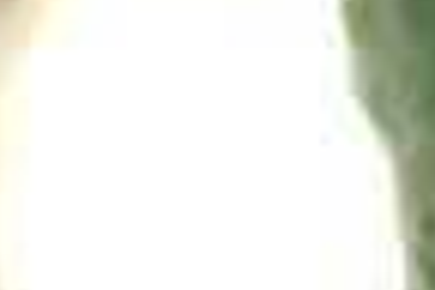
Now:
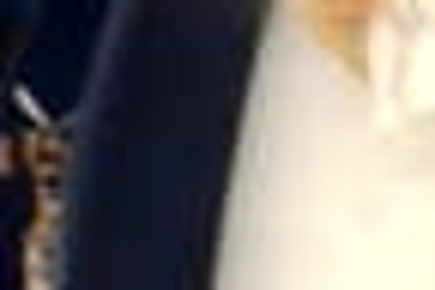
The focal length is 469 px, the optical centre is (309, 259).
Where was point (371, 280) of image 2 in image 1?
[14, 193]
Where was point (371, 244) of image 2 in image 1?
[7, 158]
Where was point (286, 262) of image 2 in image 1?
out of view
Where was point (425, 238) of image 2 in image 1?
[26, 132]
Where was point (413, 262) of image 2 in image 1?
[25, 160]
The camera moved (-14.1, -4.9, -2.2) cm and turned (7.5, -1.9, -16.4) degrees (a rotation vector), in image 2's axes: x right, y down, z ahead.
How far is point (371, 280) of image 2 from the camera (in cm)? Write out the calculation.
In image 1: (14, 193)
Lens distortion: too large to triangulate
Depth ≈ 21.3 cm
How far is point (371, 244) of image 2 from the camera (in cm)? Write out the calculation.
In image 1: (7, 158)
Lens distortion: too large to triangulate
Depth ≈ 21.5 cm
